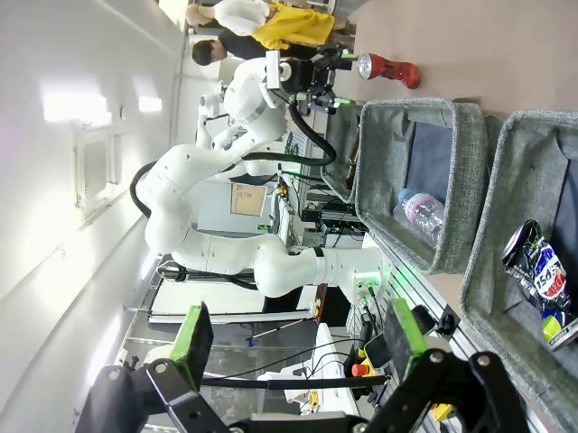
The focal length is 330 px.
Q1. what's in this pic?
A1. A sideways view of a lab with a white robot arm beside grey fabric bins holding a plastic bottle and a crushed Pepsi can, with people in the background.

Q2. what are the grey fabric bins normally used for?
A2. They're normally used for storing and sorting items.

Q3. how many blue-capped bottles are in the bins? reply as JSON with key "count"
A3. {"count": 1}

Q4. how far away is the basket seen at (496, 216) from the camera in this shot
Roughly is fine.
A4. About 0.3 m.

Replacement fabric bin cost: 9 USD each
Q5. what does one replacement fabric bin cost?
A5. 9 USD

